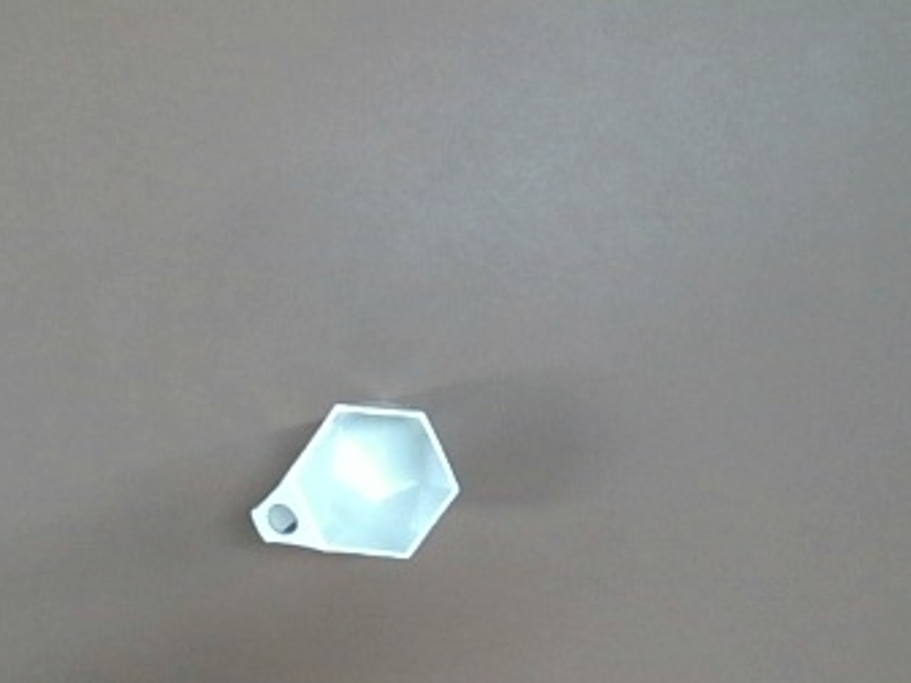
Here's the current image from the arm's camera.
Input: What gripper opening do I need for the cup @ (372, 486)? [cm] Format: JSON
Output: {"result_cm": 8.5}
